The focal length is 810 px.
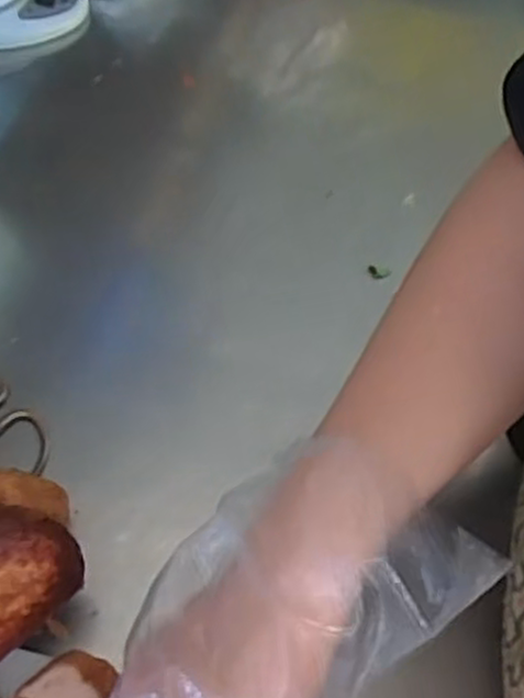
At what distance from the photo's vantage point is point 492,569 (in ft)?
1.03

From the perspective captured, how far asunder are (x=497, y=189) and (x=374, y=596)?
0.17 m

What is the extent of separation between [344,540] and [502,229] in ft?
0.46

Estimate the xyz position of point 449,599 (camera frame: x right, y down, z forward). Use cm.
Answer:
(7.3, 9.7, 31.5)

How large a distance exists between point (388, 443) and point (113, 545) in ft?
0.61

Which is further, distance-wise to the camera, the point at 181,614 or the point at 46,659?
the point at 46,659

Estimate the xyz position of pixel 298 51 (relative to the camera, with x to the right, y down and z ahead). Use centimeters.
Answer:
(6.2, -50.8, 138.3)

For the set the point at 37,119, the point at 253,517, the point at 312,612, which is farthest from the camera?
the point at 37,119

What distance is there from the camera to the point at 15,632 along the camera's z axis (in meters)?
0.35

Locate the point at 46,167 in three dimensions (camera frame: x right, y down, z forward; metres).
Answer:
(-0.163, -0.138, 0.609)

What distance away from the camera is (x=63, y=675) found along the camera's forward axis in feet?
1.24

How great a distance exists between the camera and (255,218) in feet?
1.98

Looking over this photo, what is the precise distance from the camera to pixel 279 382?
0.50 metres

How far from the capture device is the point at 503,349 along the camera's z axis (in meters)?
0.32

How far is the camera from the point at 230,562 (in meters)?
0.34

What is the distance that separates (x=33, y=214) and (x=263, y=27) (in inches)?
34.52

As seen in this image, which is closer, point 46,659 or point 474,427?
point 474,427

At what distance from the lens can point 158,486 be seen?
463 millimetres

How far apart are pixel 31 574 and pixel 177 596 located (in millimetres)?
67

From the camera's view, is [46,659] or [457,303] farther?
[46,659]

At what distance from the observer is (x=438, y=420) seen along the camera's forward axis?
1.073ft

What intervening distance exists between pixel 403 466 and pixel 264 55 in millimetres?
1183

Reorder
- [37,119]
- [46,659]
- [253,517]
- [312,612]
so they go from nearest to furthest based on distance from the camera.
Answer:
[312,612] < [253,517] < [46,659] < [37,119]
